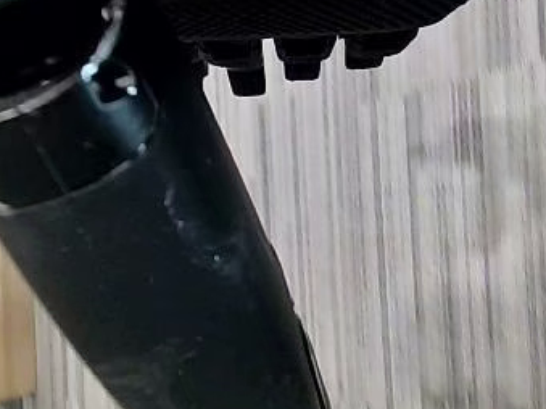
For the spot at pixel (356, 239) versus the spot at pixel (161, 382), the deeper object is the spot at pixel (356, 239).
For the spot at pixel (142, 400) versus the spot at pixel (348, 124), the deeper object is the spot at pixel (348, 124).
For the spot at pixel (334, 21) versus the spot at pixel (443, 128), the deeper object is the spot at pixel (443, 128).
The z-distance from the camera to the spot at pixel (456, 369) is 67.7 centimeters.
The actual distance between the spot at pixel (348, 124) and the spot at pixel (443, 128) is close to 16.2 centimeters.
